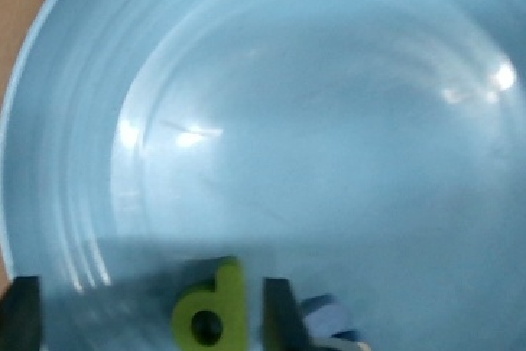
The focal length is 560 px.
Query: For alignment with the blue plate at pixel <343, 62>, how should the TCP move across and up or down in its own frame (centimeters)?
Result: right: 6.1 centimeters, up: 7.6 centimeters
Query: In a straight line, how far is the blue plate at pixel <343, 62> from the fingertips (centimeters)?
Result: 10.0 centimeters
